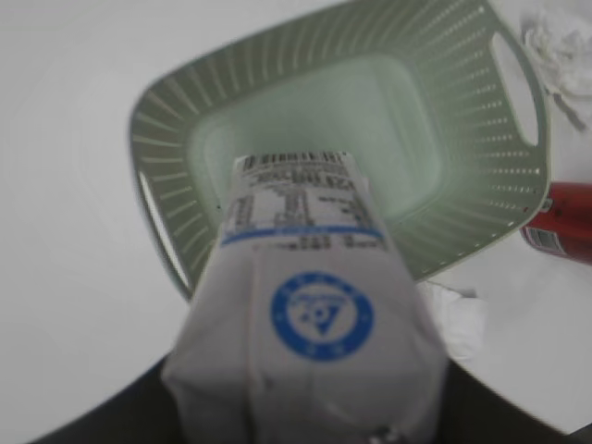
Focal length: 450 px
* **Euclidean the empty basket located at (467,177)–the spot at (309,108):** 116mm
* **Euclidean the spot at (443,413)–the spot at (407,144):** 263mm
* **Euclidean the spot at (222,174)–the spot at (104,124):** 78mm
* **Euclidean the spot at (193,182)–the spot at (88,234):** 74mm
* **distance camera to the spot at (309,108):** 302mm
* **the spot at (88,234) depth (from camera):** 291mm
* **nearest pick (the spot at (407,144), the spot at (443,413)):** the spot at (443,413)
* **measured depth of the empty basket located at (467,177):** 307mm
